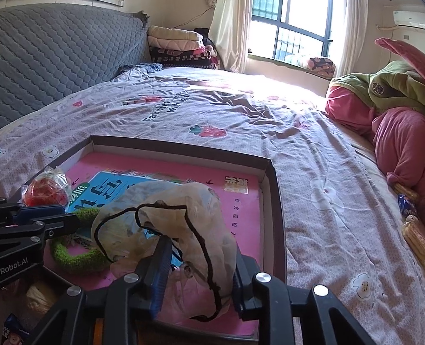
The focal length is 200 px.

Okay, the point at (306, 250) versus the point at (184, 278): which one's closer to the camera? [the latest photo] the point at (184, 278)
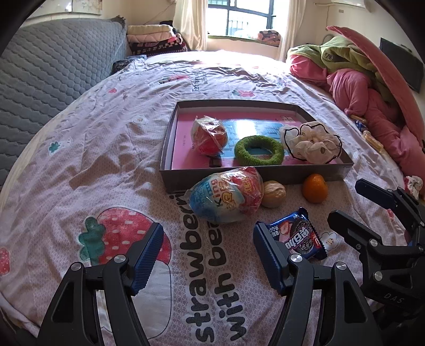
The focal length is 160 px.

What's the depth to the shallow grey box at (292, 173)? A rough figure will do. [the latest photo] 0.20 m
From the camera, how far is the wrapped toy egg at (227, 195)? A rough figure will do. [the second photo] 0.14 m
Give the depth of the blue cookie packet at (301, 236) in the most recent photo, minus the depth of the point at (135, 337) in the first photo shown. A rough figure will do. 0.10 m
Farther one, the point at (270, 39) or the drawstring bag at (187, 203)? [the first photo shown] the point at (270, 39)
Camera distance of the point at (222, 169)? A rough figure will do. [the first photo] 0.28 m
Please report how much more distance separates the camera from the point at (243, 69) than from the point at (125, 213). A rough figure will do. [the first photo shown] 2.19 m
